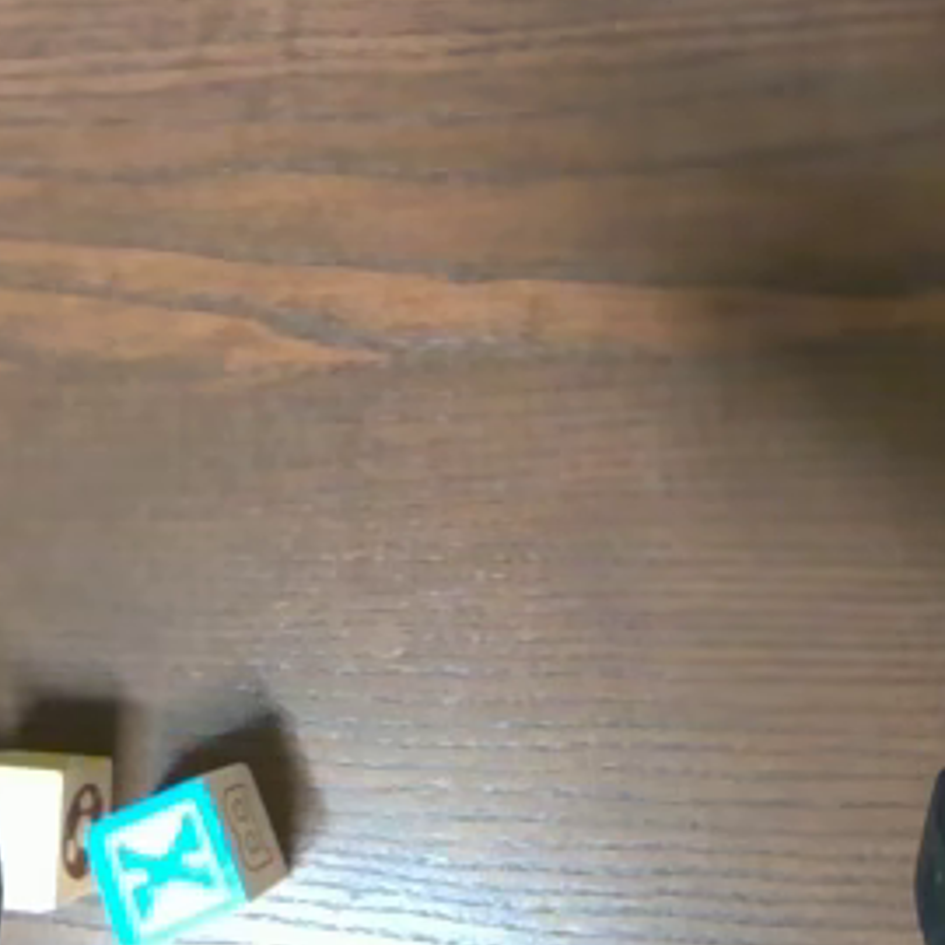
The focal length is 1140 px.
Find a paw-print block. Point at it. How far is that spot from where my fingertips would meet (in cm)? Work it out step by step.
Where the fingertips would meet: pixel (435, 874), depth ≈ 9.5 cm
Paw-print block: pixel (187, 852), depth ≈ 24.0 cm
Ahead = object depth − fingertip depth = 24.0 − 9.5 = 14.5 cm
Right of the fingertips ≈ -5.3 cm
Down from the fingertips ≈ 4.9 cm
Straight-line distance = √(ahead² + right² + down²) = √(14.5² + (-5.3)² + 4.9²) = 16.2 cm
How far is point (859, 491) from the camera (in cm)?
26.1
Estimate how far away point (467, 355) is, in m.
0.282
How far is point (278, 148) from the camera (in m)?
0.299
